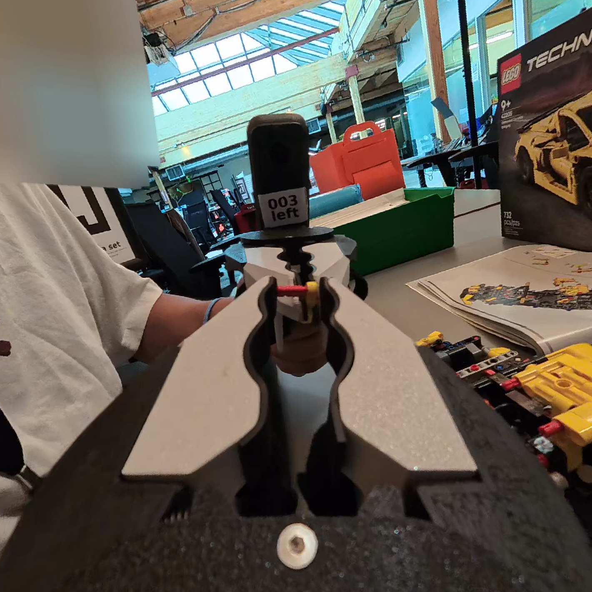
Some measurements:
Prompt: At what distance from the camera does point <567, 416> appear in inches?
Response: approx. 5.5 inches

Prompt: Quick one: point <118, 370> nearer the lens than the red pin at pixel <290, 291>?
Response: no

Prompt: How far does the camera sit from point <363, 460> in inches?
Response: approx. 2.6 inches

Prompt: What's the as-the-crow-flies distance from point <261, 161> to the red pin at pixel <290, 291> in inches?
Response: approx. 5.9 inches

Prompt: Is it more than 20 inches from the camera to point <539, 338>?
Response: no

